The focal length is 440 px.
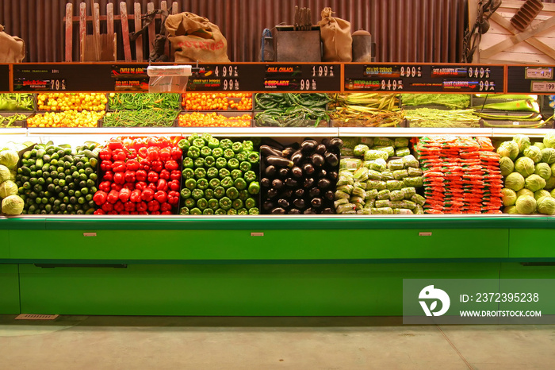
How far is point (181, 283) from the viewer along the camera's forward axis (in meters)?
4.19

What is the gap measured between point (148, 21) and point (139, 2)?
546 millimetres

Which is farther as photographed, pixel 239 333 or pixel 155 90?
pixel 155 90

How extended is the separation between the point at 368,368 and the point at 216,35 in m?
4.02

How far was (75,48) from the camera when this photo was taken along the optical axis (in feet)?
22.3

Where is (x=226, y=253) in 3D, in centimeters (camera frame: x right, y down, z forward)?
(-47, 63, 406)

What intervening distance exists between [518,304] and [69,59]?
21.7ft

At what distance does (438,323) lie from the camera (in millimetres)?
4086

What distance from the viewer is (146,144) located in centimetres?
489

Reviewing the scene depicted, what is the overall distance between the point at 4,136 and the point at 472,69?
17.8 ft

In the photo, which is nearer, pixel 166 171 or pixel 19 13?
pixel 166 171

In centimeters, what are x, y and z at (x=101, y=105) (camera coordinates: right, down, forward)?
(-248, -111, 627)

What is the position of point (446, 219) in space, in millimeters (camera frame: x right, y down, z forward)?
(1565, 319, 4109)

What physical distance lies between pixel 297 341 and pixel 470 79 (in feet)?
11.1

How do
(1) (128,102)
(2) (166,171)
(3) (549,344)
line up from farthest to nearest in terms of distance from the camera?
(1) (128,102) > (2) (166,171) > (3) (549,344)

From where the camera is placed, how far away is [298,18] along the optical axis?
5.40 meters

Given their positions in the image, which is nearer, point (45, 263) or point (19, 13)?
point (45, 263)

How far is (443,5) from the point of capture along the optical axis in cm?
685

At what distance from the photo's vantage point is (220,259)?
4062 millimetres

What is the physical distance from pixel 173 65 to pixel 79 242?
215 centimetres

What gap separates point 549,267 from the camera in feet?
14.0

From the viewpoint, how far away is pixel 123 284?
13.8 feet

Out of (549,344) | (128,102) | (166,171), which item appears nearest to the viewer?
(549,344)
